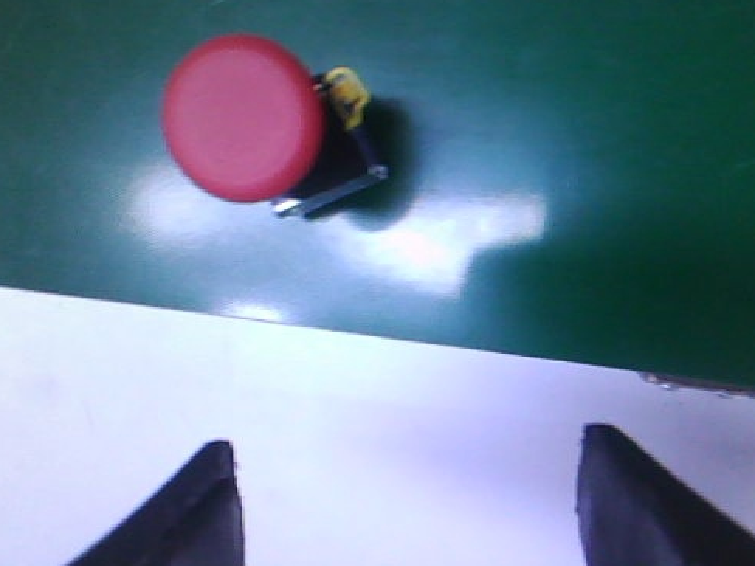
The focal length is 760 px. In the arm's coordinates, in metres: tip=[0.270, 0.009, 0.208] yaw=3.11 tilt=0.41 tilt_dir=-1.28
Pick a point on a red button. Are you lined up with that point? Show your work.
Red button: at (242, 113)
Where the gripper would land: (483, 374)
Offset right in the picture ≈ -0.043 m
Offset up in the picture ≈ 0.072 m
Picture right, in the arm's axes = (cos(yaw), sin(yaw)) = (cos(3.11), sin(3.11)) = (-1.000, 0.032)
Picture up, in the arm's axes = (-sin(yaw), cos(yaw)) = (-0.032, -1.000)
Move = offset right · picture right + offset up · picture up = -0.043 · (-1.000, 0.032) + 0.072 · (-0.032, -1.000) = (0.041, -0.073) m
New position = tip + move = (0.270, 0.009) + (0.041, -0.073) = (0.311, -0.064) m
Distance to move = √(0.041² + (-0.073)²) = 0.084 m
Lined up (within 0.02 m)? 0.084 ≥ 0.02, so no
